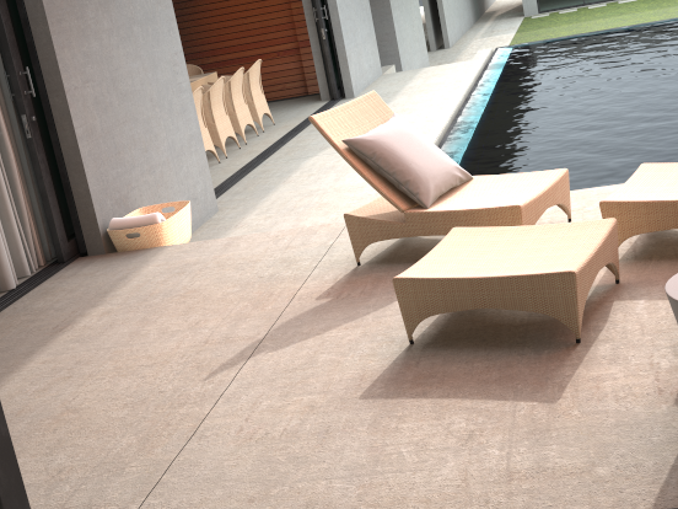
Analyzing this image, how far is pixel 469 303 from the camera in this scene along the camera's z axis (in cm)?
433

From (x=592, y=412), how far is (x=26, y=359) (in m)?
2.94

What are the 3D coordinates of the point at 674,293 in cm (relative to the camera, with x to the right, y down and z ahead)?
(105, 12, 338)

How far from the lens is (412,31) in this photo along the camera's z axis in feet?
67.2

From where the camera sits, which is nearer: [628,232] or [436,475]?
[436,475]

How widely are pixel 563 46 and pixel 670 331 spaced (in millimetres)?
12836

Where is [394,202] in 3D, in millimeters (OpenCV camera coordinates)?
(287, -269, 5548)

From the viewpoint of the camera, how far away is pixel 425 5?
25.4 meters

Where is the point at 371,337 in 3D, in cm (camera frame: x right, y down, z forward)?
(14, 36, 470)

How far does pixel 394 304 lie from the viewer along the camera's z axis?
507 centimetres

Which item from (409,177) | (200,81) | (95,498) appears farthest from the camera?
(200,81)

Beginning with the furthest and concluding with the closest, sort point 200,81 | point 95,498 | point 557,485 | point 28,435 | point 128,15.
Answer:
point 200,81, point 128,15, point 28,435, point 95,498, point 557,485

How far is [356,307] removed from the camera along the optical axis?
5122mm

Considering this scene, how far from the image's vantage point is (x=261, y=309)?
17.7ft

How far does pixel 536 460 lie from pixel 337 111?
293cm

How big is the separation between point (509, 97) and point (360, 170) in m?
7.20

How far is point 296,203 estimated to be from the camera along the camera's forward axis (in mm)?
9053

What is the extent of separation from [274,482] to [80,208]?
4.04 metres

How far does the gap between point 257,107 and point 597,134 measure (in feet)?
16.5

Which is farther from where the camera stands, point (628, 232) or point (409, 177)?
point (409, 177)

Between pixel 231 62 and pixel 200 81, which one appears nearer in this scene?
pixel 200 81

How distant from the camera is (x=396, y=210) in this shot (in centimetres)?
581

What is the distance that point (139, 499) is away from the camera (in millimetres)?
3644
